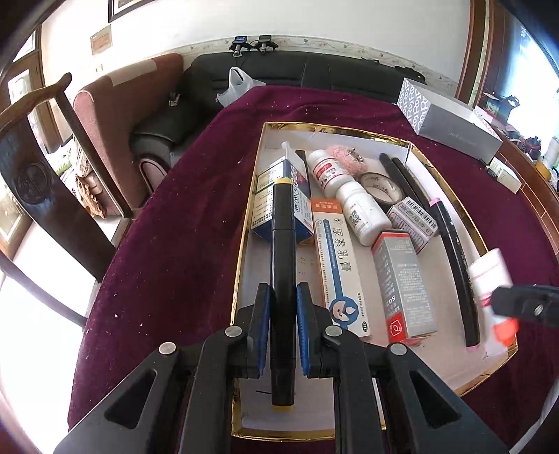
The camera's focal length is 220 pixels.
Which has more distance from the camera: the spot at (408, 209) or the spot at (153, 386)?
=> The spot at (408, 209)
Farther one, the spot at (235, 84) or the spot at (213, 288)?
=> The spot at (235, 84)
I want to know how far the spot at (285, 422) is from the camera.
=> 96 mm
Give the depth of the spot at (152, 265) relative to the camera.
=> 154 mm
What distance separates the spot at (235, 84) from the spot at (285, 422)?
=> 1290 mm
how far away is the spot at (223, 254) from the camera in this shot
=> 168 mm
